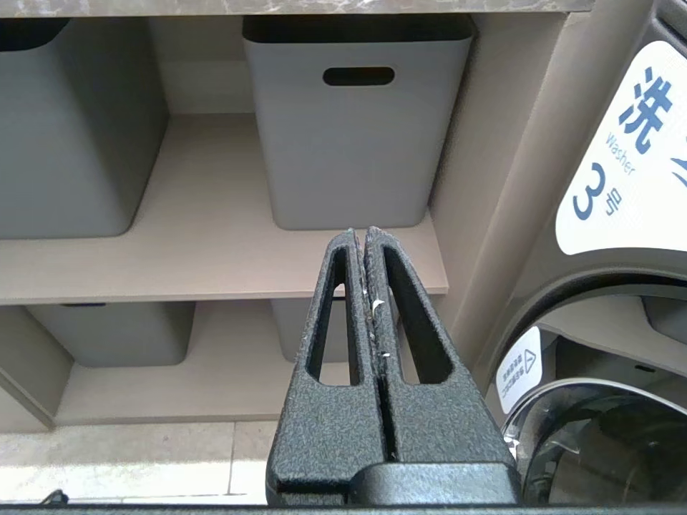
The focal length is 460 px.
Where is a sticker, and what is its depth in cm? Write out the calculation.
Pixel: (673, 190)
Edges: (667, 249), (679, 54)
Size in pixels = √((679 − 667)² + (249 − 54)²) = 195 px
True size ≈ 9.8 cm
Depth = focal length × true size / size in pixels = 460 × 9.8 / 195 = 23.1 cm
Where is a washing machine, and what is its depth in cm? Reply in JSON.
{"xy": [641, 308], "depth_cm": 27.7}
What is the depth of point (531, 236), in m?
0.476
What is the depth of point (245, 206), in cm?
74.7
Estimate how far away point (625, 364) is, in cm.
29.5
